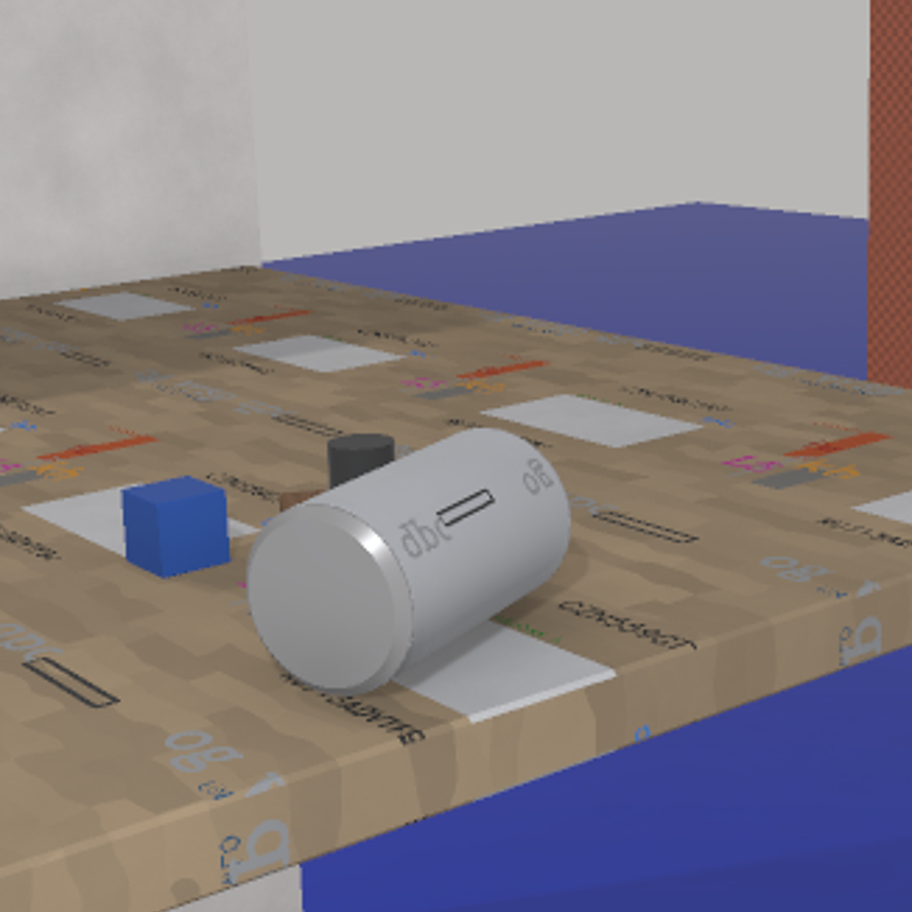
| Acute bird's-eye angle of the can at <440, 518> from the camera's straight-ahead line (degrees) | 31 |
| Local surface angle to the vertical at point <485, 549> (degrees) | 12 |
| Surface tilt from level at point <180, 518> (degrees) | 90 |
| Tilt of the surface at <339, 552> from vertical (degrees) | 0 |
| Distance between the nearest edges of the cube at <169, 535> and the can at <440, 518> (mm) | 89 |
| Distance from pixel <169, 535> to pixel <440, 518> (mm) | 169 |
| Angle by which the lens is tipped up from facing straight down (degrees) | 76 |
